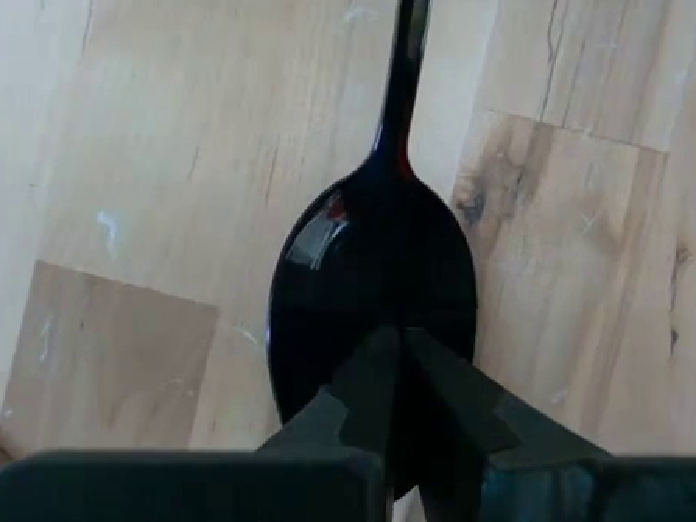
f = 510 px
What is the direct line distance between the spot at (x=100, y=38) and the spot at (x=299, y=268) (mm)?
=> Approx. 68 mm.
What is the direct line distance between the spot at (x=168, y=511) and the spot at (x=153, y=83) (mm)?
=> Approx. 101 mm.
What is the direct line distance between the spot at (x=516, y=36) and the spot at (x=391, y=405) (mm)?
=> Approx. 85 mm.
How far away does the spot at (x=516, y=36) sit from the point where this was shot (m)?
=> Approx. 0.109 m.
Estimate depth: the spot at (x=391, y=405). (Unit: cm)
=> Approx. 7.1 cm.
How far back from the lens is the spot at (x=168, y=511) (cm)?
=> Approx. 3.5 cm.
